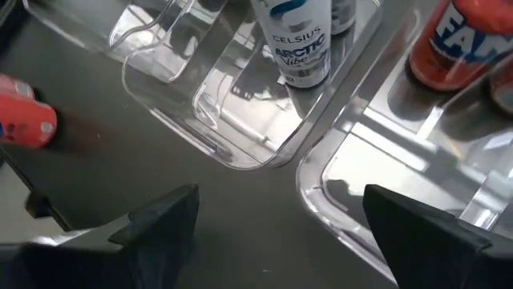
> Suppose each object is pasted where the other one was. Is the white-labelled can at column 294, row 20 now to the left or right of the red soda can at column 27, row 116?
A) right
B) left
B) left
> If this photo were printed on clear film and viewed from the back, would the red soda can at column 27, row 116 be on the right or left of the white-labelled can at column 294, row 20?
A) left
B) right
B) right
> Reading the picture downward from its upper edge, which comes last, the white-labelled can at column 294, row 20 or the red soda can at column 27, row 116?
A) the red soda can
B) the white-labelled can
A) the red soda can
